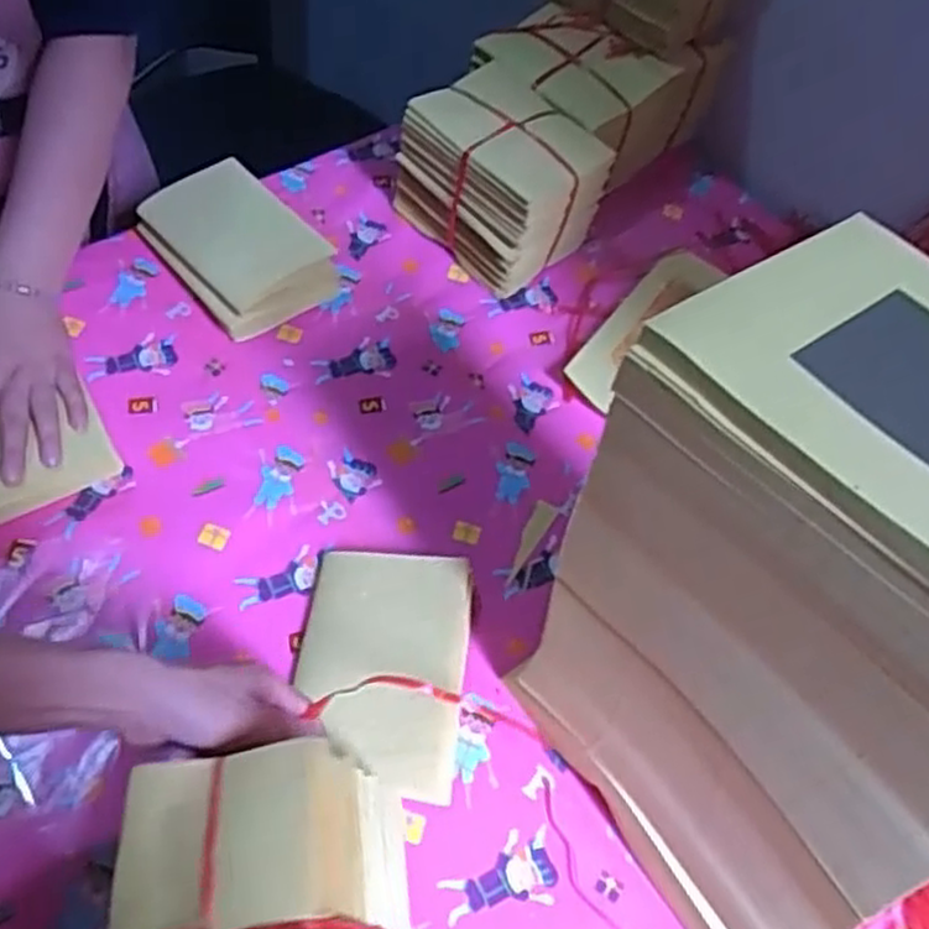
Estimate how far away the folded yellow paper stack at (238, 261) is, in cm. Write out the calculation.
Opposite edges: (180, 180), (301, 315)
True span ≈ 16.7 cm
Span in pixels = √((301 - 180)² + (315 - 180)²) = 181 px
Focal length ≈ 900 px
Distance from the camera = focal length · true span / span in pixels = 900 · 16.7 / 181 = 83.0 cm
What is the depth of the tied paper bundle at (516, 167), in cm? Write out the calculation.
Opposite edges: (406, 105), (580, 244)
True span ≈ 21.5 cm
Span in pixels = √((580 - 406)² + (244 - 105)²) = 223 px
Distance from the camera = focal length · true span / span in pixels = 900 · 21.5 / 223 = 86.8 cm
